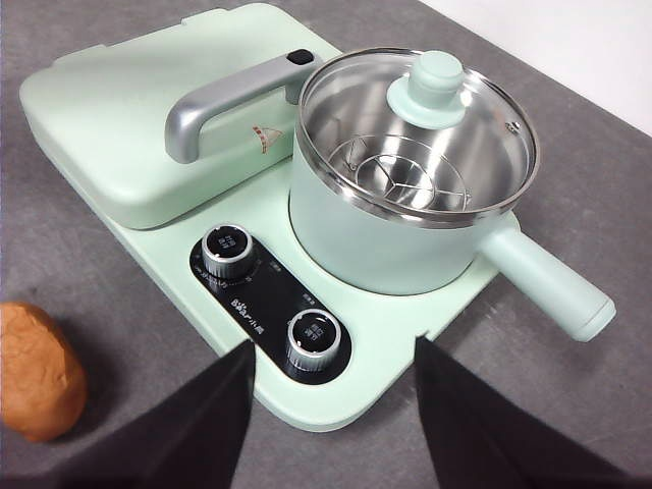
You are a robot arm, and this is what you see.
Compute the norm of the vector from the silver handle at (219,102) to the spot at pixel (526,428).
approximately 288 millimetres

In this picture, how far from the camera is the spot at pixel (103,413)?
approximately 302 millimetres

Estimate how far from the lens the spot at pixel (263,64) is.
approximately 339 millimetres

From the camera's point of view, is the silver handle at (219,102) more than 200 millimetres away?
yep

